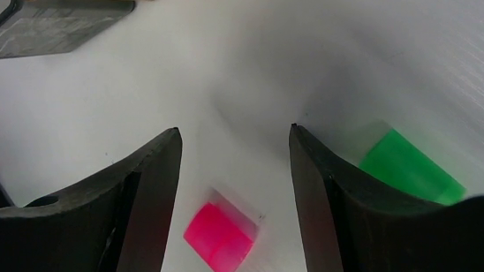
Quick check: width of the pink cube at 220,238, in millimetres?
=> about 31 mm
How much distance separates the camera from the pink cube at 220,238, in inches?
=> about 6.6 in
